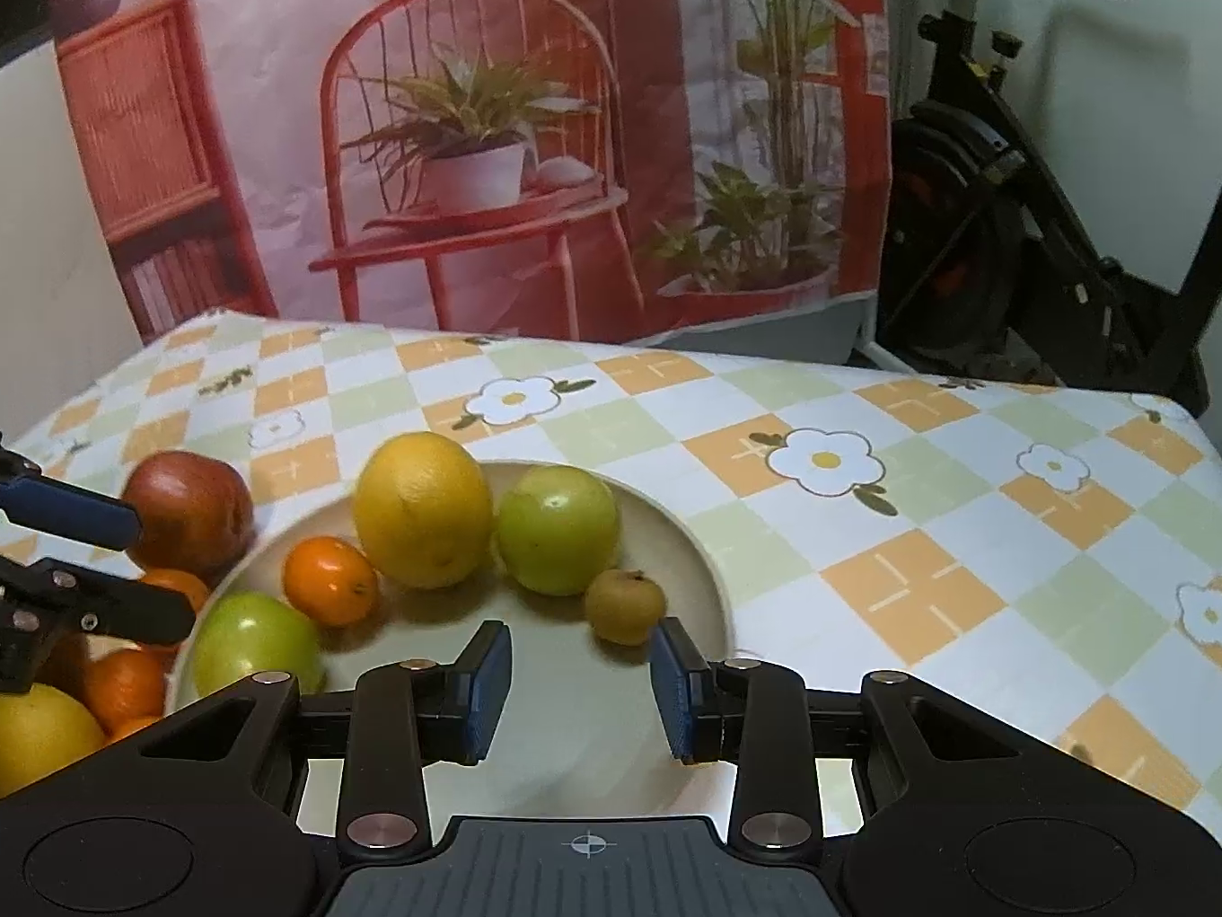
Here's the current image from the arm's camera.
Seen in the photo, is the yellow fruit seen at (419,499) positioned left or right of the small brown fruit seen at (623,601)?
left
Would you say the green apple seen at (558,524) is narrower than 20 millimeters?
no
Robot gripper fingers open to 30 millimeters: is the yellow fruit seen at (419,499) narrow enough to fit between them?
no
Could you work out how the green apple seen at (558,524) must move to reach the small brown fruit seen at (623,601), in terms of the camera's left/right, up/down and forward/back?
right: 21 millimeters, down: 24 millimeters, back: 13 millimeters
